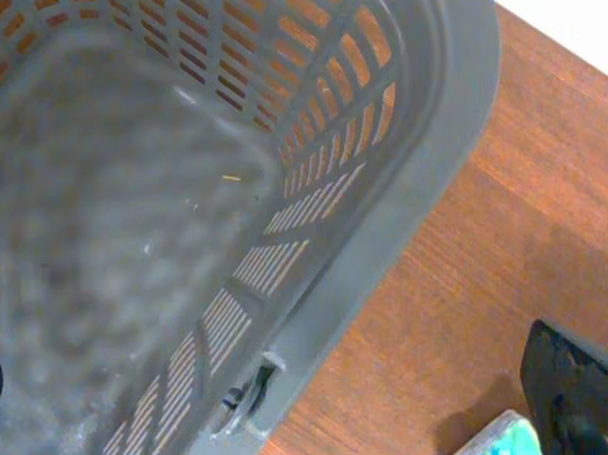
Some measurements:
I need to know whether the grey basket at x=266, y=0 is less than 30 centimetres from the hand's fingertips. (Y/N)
Y.
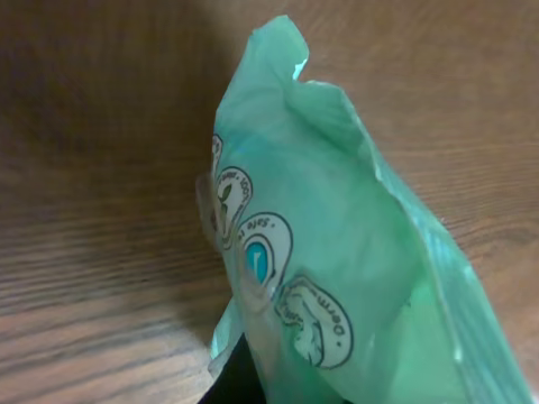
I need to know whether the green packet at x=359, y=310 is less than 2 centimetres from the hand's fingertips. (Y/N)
N.
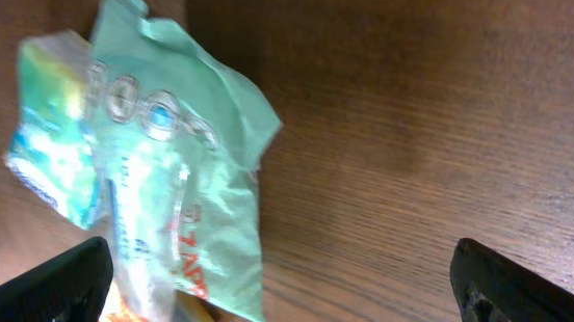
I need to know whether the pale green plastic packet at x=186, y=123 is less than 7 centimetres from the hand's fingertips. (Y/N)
Y.
